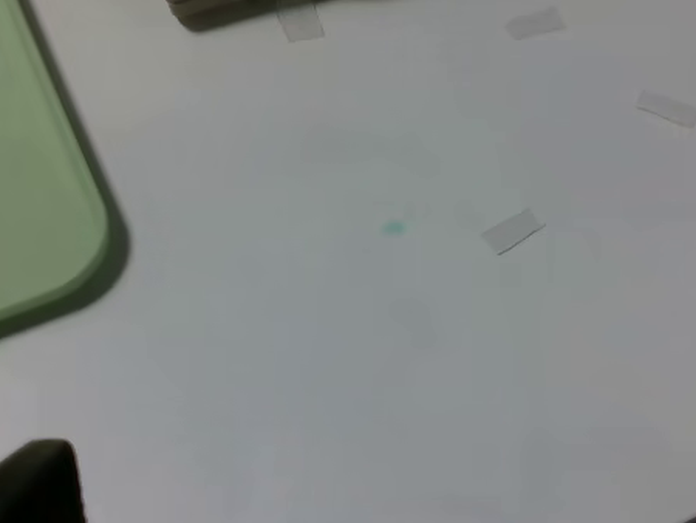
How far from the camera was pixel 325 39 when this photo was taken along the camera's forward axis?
472 millimetres

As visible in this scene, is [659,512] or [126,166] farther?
[126,166]

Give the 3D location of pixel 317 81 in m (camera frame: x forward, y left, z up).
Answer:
(0.457, 0.015, 0.088)

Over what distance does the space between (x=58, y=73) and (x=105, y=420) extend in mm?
180

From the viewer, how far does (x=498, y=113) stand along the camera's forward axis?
0.451m

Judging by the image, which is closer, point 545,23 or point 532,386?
point 532,386

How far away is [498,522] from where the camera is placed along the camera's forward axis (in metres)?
0.351

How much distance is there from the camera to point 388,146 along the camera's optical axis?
17.27 inches

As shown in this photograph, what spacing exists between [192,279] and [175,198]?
0.042m

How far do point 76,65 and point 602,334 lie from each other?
275 millimetres

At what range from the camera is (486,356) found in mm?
385

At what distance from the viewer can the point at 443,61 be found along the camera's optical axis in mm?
467

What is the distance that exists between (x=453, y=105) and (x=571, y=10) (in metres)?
0.092

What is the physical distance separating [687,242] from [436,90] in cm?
13.7

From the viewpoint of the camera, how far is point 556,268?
408 mm

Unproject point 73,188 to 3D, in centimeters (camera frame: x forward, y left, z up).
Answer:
(41.5, 12.0, 3.2)

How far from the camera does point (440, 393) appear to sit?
0.376 m

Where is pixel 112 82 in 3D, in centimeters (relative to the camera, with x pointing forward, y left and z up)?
(45.3, 11.2, 8.5)

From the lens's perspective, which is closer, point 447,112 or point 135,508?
point 135,508

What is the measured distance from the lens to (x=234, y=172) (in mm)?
428

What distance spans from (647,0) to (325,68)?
17.5cm
